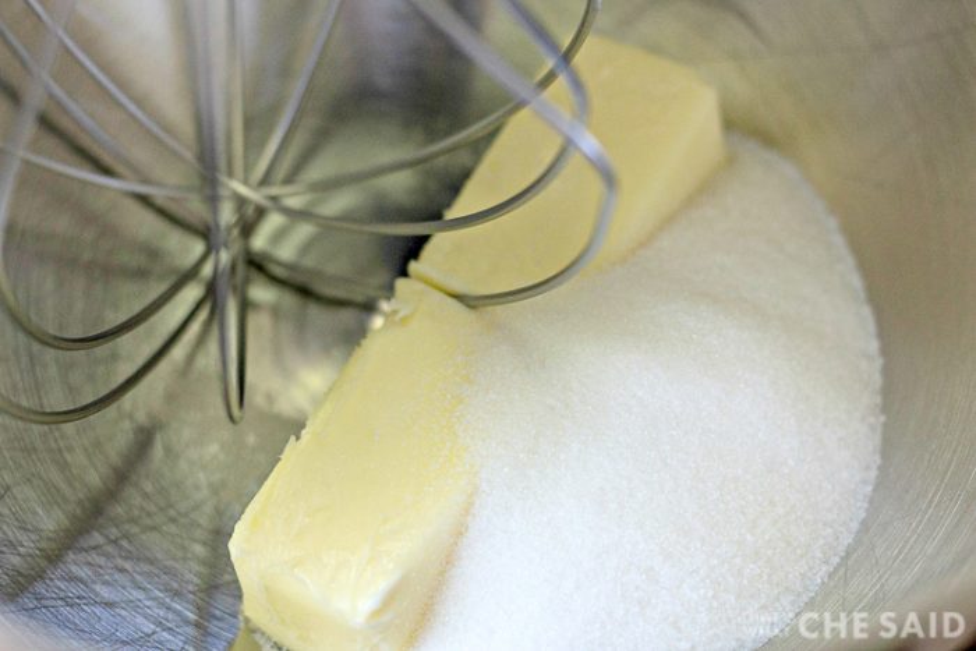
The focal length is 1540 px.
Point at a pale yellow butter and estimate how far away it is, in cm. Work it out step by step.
Location: (563, 212)
Edge pixels: (432, 285), (708, 87)
Apparent size = √((708 - 432)² + (285 - 87)²) = 340 px
True size ≈ 7.2 cm
Distance from the camera = focal length · true size / apparent size = 1540 · 7.2 / 340 = 32.6 cm
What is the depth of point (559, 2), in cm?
36.3
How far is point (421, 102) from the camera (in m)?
0.367
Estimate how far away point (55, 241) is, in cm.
32.6
